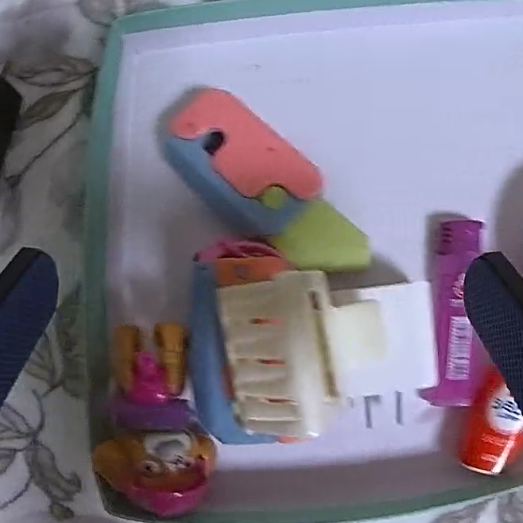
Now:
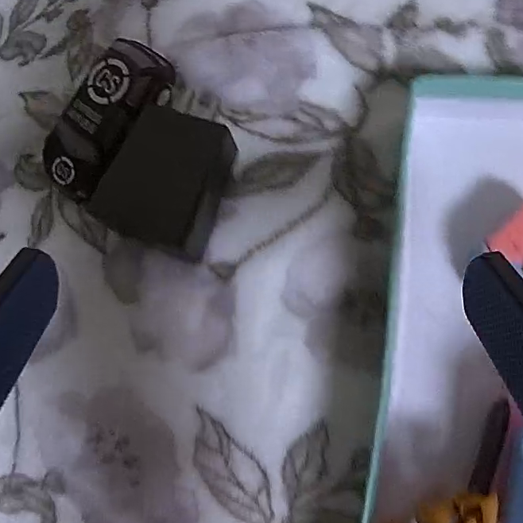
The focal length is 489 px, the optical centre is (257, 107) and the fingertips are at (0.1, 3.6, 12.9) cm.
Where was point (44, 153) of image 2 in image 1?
out of view
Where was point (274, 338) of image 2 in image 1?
[44, 224]
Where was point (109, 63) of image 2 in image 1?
out of view
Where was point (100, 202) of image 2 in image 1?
out of view
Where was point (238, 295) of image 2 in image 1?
[22, 196]
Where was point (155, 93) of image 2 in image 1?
out of view
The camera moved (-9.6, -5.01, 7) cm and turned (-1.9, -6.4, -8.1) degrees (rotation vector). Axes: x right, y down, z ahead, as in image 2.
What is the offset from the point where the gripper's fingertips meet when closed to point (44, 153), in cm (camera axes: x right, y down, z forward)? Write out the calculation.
In image 1: out of view, so can't triangulate
Depth ≈ 20.0 cm
Right of the camera ≈ -9.4 cm
Down from the camera ≈ 2.0 cm
Offset = (right, down, depth) - fingertips = (-9.4, 2.0, 20.0) - (0.1, 3.6, 12.9) = (-9.5, -1.6, 7.1) cm
If I closed now, would that point be between the fingertips? no
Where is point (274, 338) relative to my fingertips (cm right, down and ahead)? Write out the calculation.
In image 1: (44, 224)
Lens distortion: too large to triangulate
Depth ≈ 17.0 cm
Right of the camera ≈ 0.7 cm
Down from the camera ≈ 8.7 cm
Offset = (right, down, depth) - fingertips = (0.7, 8.7, 17.0) - (0.1, 3.6, 12.9) = (0.6, 5.1, 4.1) cm
If I closed now, would that point be between the fingertips? no
